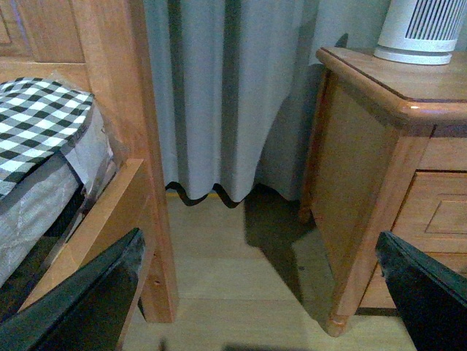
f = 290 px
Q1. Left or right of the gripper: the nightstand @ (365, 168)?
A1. right

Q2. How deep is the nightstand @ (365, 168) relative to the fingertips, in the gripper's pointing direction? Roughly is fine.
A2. 31 centimeters

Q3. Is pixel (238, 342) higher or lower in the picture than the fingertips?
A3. lower

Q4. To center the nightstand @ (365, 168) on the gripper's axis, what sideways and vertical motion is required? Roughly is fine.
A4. right by 19 centimeters / down by 14 centimeters

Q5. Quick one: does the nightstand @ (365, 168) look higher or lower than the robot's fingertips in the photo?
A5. higher

